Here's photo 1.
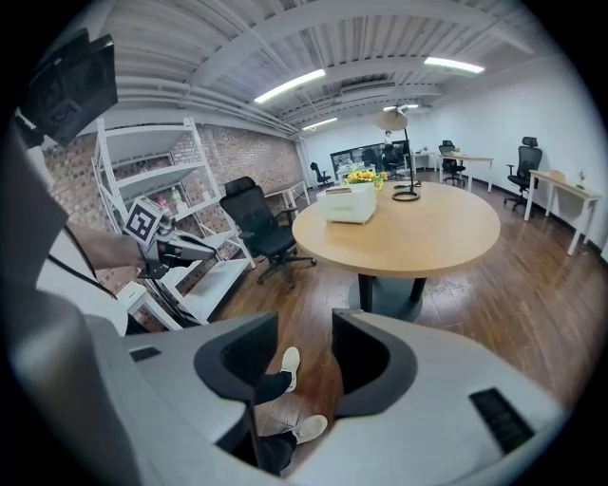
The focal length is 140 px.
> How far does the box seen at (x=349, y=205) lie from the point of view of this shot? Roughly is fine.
about 0.5 m
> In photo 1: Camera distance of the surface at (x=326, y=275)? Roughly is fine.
about 1.3 m
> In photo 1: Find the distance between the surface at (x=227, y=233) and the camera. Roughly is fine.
about 1.5 m
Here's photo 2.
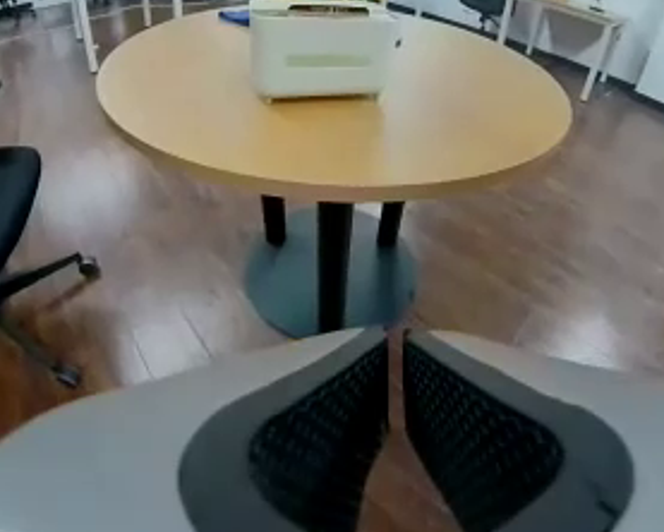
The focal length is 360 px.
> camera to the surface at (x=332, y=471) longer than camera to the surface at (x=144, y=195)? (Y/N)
N
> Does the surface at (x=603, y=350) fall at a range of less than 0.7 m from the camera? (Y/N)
N
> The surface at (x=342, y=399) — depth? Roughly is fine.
about 0.1 m
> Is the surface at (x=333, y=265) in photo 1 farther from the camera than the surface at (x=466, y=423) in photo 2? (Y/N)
Y
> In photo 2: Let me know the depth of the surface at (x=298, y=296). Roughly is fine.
about 1.1 m
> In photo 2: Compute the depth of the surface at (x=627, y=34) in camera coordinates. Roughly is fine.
about 2.3 m
